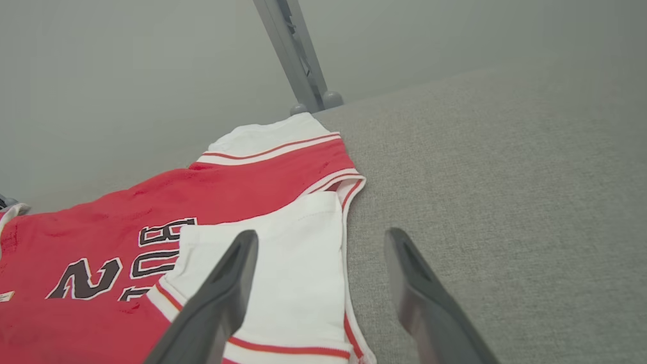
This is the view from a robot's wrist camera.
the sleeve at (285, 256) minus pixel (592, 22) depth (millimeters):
-318
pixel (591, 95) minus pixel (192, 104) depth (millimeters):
-416
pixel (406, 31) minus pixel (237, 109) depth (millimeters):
-101
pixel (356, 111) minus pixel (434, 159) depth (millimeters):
105
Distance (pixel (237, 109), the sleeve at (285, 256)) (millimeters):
524
